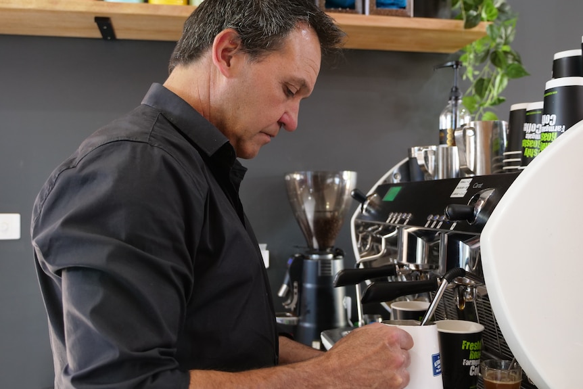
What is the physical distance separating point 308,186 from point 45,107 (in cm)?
84

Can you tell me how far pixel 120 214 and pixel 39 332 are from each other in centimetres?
133

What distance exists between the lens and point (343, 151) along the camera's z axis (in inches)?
76.6

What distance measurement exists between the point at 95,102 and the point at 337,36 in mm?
1029

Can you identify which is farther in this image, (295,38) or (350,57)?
(350,57)

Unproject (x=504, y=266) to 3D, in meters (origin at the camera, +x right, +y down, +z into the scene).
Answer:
(0.23, 0.08, 0.63)

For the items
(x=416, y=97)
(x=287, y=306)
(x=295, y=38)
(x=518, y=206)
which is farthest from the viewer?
(x=416, y=97)

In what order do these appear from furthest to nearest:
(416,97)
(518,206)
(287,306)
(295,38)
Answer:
(416,97) > (287,306) > (295,38) > (518,206)

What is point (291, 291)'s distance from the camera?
1654 mm

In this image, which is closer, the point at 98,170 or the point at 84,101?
the point at 98,170

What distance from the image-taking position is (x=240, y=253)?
0.79 meters

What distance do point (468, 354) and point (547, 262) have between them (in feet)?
0.76

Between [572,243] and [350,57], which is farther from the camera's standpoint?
[350,57]

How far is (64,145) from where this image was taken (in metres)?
1.78

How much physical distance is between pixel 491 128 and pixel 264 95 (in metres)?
0.49

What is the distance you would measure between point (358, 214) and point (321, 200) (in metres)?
0.30

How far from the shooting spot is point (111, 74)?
181 cm

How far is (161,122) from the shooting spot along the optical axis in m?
0.82

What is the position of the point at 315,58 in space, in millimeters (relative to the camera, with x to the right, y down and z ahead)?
(41, -230, 975)

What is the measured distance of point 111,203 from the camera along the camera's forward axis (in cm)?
62

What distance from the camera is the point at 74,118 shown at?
70.3 inches

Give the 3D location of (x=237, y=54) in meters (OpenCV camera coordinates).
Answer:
(-0.09, -0.22, 0.90)

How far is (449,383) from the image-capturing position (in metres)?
0.84
